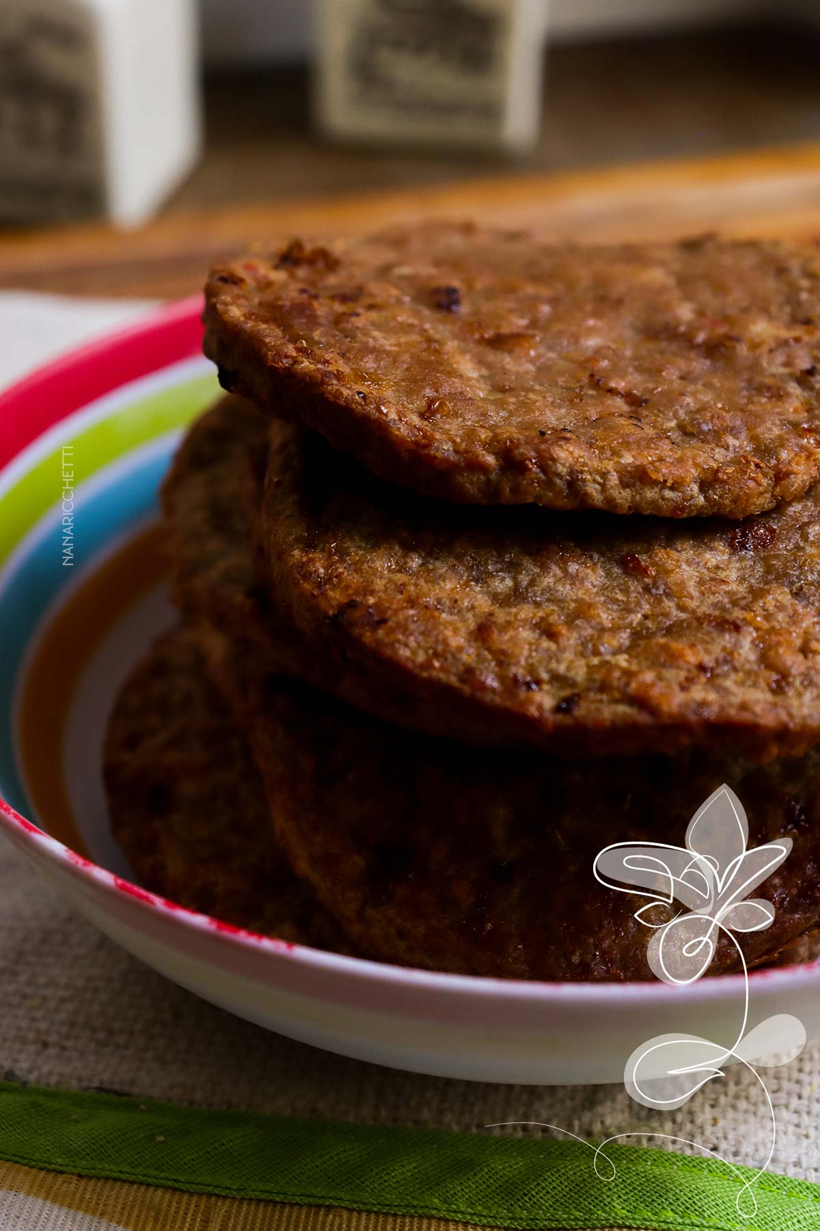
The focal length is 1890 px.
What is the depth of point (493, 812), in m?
0.272
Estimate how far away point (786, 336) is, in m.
0.293
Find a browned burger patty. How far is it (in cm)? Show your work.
Location: (199, 804)
Opposite edges: (133, 671), (285, 940)
Size in the image = √((285 − 133)² + (940 − 671)²) = 309 px
Real size ≈ 5.0 cm
Distance = focal length × real size / size in the image = 1890 × 5.0 / 309 = 30.6 cm
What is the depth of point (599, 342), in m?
0.289
